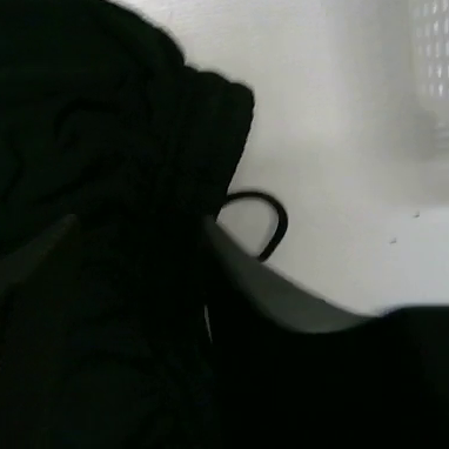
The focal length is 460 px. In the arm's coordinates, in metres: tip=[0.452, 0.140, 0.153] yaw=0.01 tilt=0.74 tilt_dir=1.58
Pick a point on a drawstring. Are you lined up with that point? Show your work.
Drawstring: pixel (282, 220)
Going straight down, the gripper lands at: (145, 169)
Gap right in the image ≈ 0.087 m
Gap up in the image ≈ -0.034 m
Image right, in the arm's axes = (cos(yaw), sin(yaw)) = (cos(0.01), sin(0.01)) = (1.000, 0.010)
Image up, in the arm's axes = (-sin(yaw), cos(yaw)) = (-0.010, 1.000)
Move = gap right * image right + gap up * image up = 0.087 * (1.000, 0.010) + (-0.034) * (-0.010, 1.000) = (0.087, -0.033) m
New position = tip + move = (0.452, 0.140) + (0.087, -0.033) = (0.539, 0.107) m
Length of the move = sqrt(0.087^2 + (-0.033)^2) = 0.093 m
Lined up (within 0.02 m)? 0.093 >= 0.02, so no
